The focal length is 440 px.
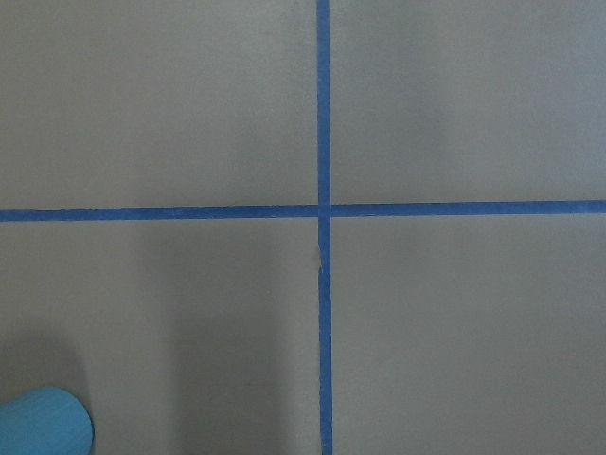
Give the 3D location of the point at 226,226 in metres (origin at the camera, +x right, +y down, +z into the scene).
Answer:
(-0.062, 0.000, 0.353)

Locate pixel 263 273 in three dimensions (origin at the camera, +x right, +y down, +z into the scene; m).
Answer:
(-0.032, 0.038, 0.351)

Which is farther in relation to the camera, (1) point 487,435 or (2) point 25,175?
(2) point 25,175

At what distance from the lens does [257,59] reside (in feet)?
1.158

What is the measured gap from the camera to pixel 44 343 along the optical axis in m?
0.362

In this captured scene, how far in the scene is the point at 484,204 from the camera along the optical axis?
0.341 meters

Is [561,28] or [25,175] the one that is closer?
[561,28]

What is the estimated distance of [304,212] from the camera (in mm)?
349

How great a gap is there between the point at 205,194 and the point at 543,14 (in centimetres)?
30.0

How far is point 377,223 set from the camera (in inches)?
13.61

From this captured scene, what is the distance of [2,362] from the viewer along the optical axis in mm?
365

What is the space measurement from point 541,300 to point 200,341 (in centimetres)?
27.0

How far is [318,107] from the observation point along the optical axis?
0.349 metres

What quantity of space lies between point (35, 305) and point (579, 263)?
437 mm

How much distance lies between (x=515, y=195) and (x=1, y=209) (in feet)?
1.371

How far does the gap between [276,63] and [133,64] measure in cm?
11.9

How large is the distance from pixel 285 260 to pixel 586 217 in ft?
0.771

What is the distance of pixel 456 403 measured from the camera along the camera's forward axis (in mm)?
341

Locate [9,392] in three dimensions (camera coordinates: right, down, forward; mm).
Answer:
(-247, 140, 365)

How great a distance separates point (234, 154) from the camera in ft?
1.159
